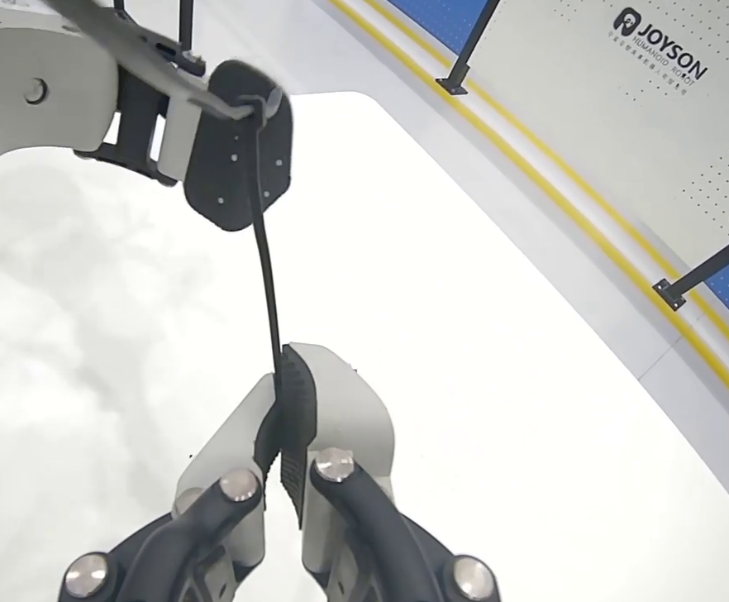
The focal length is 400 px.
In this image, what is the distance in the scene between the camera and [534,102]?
1624 millimetres

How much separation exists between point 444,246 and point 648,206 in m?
1.401

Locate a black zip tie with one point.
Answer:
(269,265)

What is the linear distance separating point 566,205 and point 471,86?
599 millimetres

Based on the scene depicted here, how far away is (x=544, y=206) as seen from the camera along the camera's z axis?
5.386ft

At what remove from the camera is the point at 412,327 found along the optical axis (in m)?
0.373

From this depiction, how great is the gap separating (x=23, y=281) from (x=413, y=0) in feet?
6.399

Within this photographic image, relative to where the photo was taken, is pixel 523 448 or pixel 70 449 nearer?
pixel 70 449

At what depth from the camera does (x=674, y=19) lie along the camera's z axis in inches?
50.64

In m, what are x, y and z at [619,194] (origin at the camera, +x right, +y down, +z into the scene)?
(0.880, -0.364, 1.561)

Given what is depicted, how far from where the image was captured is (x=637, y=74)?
1396 mm

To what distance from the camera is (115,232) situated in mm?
311

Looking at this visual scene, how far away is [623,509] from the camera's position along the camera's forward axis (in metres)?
0.347

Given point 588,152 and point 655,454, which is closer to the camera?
point 655,454

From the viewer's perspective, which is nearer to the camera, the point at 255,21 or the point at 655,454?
the point at 655,454

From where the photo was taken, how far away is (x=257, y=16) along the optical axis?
1.696m

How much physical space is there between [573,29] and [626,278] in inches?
33.73

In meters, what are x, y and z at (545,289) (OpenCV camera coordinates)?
(0.194, -0.011, 0.473)
